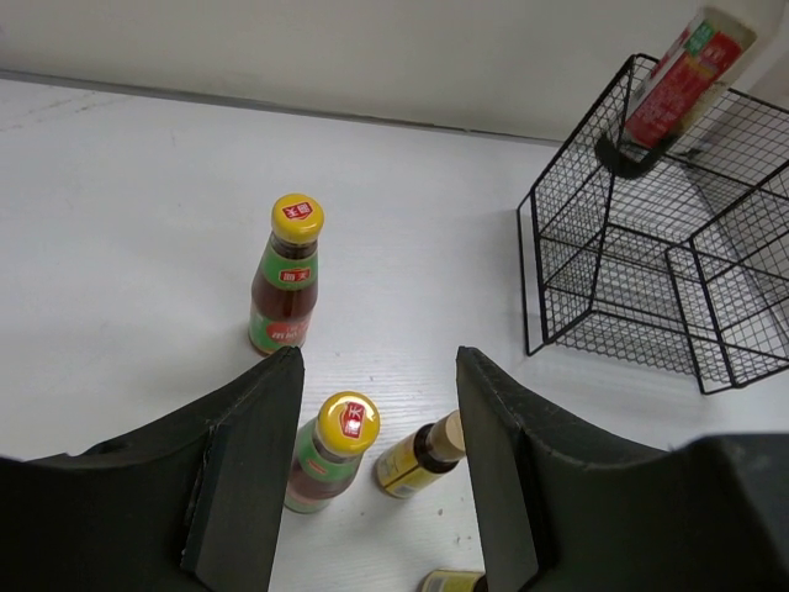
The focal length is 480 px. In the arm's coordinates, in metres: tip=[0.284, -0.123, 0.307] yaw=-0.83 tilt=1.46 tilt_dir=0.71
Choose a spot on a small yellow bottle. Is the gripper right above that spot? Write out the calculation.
Small yellow bottle: pixel (423, 456)
Going straight down, the gripper lands at: (307, 476)
Gap right in the picture ≈ 0.082 m
Gap up in the picture ≈ 0.024 m
Picture right, in the arm's axes = (cos(yaw), sin(yaw)) = (cos(-0.83), sin(-0.83)) = (0.675, -0.738)
Picture up, in the arm's axes = (-sin(yaw), cos(yaw)) = (0.738, 0.675)
Move = gap right × picture right + gap up × picture up = 0.082 × (0.675, -0.738) + 0.024 × (0.738, 0.675) = (0.073, -0.044) m
New position = tip + move = (0.284, -0.123) + (0.073, -0.044) = (0.357, -0.167) m
Distance to move = √(0.073² + (-0.044)²) = 0.085 m
Lined up (within 0.02 m)? 0.085 ≥ 0.02, so no
